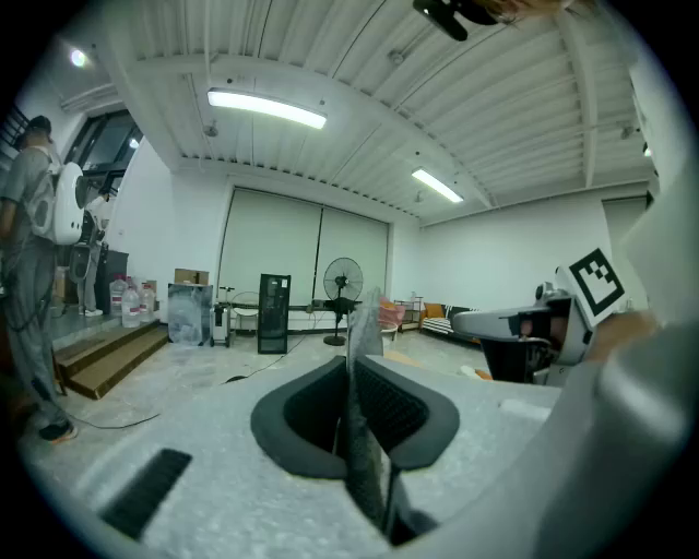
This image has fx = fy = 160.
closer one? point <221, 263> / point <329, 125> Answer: Point <329, 125>.
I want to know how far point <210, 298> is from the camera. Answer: 2.04m.
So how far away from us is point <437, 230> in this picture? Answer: 3.91m.
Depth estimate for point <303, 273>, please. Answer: 3.18m.
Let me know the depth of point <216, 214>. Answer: 2.25m.
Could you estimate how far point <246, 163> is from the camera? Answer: 2.33m.
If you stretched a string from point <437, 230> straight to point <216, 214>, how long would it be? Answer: 4.83m.
